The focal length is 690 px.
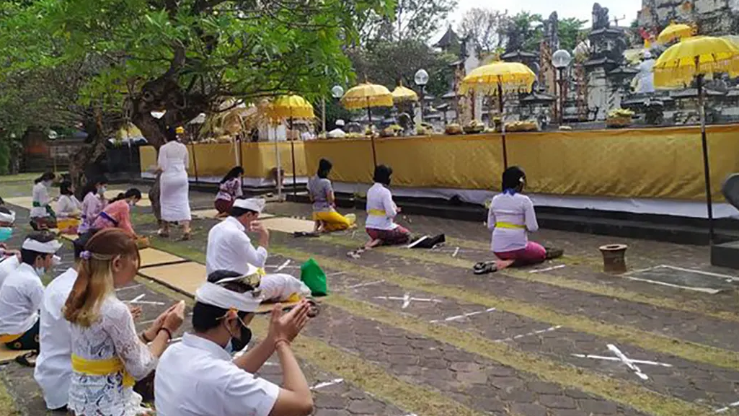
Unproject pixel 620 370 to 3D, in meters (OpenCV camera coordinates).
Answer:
(1.78, 1.15, 4.90)

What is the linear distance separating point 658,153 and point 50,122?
14837mm

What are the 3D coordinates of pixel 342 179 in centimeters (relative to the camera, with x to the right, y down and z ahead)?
(-66, -67, 1655)

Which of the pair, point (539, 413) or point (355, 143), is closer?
point (539, 413)

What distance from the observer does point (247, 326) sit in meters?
3.15

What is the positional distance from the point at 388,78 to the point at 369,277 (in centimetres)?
2914

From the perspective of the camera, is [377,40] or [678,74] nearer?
[678,74]

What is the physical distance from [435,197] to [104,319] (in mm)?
10937

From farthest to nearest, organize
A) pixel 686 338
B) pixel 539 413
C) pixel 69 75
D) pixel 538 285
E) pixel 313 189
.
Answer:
pixel 69 75 → pixel 313 189 → pixel 538 285 → pixel 686 338 → pixel 539 413

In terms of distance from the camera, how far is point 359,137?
1579cm

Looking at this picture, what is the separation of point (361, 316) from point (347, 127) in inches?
877

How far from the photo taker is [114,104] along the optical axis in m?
15.3

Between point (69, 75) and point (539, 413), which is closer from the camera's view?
point (539, 413)

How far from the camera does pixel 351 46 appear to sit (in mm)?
12344

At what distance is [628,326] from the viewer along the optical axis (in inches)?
230

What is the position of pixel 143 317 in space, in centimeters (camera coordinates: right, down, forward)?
(-227, 110, 693)

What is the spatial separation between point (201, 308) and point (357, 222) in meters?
10.5

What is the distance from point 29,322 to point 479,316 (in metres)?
3.91

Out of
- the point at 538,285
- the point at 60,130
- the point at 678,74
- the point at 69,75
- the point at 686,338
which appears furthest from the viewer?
the point at 60,130

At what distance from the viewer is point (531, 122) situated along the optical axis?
489 inches

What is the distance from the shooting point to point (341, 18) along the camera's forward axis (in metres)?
10.5

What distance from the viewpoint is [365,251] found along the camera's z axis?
987 centimetres

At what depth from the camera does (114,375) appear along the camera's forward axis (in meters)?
3.43
